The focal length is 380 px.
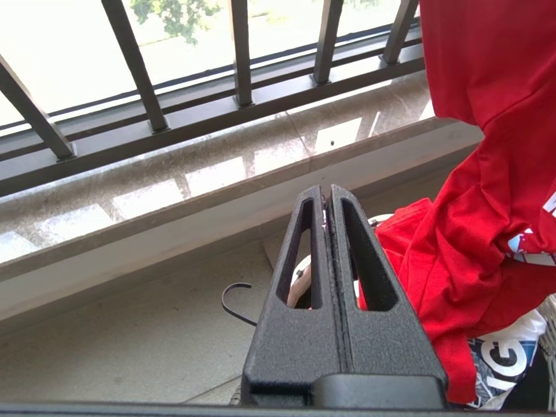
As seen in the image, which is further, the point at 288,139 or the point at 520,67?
the point at 288,139

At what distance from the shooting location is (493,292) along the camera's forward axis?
0.385 metres

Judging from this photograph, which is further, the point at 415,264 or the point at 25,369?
the point at 25,369

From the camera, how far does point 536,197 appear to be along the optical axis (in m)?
0.355

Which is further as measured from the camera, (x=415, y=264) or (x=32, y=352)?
(x=32, y=352)

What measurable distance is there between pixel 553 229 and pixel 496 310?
11.5 centimetres

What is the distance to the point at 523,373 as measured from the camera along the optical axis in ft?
1.391

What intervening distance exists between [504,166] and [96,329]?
32.97 inches

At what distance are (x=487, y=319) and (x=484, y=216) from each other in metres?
0.119

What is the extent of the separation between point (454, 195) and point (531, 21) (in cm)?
17.6

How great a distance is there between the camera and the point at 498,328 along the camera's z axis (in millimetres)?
408

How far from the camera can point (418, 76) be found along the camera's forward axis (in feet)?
2.442

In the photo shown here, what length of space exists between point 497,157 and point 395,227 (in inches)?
6.69

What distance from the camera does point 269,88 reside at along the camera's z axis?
59.7cm

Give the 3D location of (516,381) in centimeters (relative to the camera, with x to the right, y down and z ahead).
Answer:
(27.5, 20.0, 41.9)

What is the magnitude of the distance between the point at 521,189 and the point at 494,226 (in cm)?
4.7

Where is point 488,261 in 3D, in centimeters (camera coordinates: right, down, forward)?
(21.3, 5.4, 37.4)

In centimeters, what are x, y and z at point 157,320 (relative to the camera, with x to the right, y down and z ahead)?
(-27.1, 25.2, 85.1)

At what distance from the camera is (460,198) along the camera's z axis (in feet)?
1.312

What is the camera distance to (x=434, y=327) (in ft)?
1.249

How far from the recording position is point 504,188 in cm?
37.2
